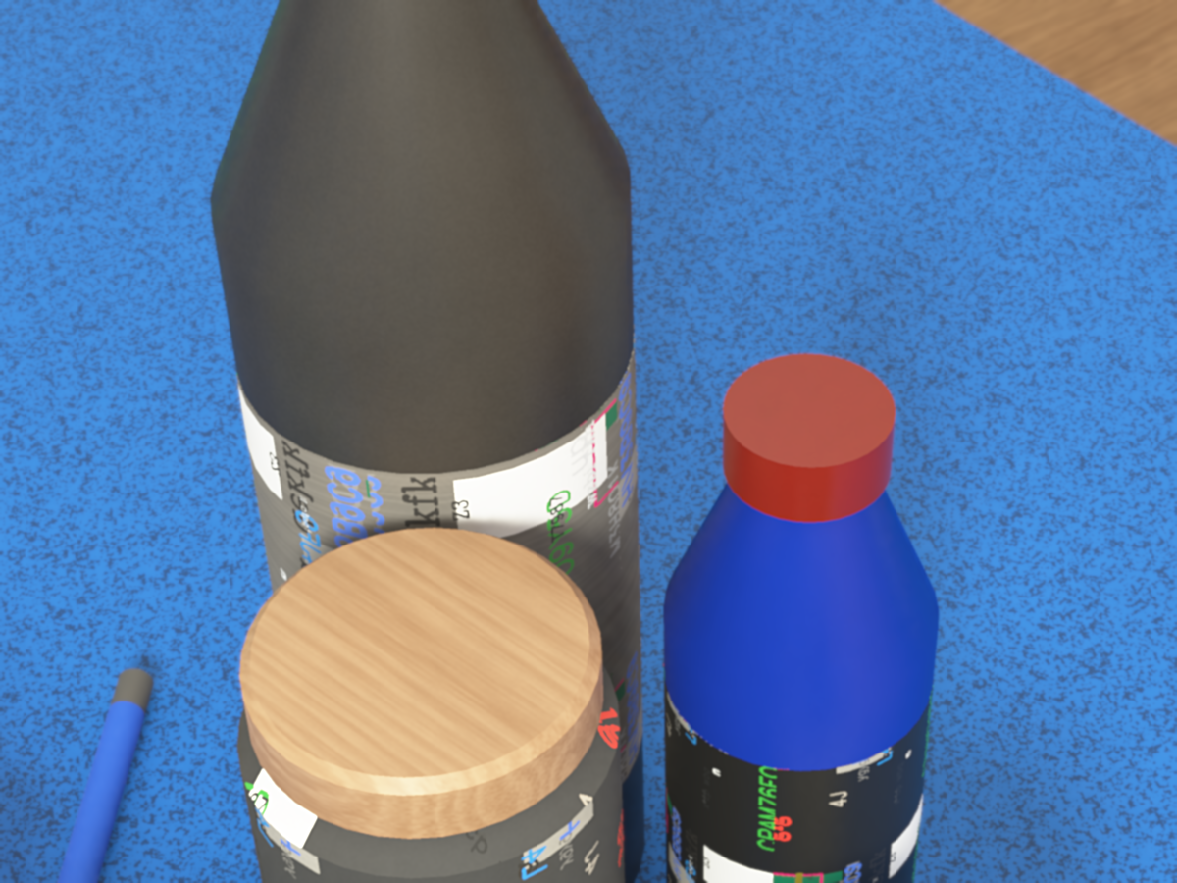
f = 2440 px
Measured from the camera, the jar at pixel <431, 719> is 0.402 meters away.
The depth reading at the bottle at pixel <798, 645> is 0.435 meters.
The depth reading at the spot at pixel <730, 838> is 0.470 meters.
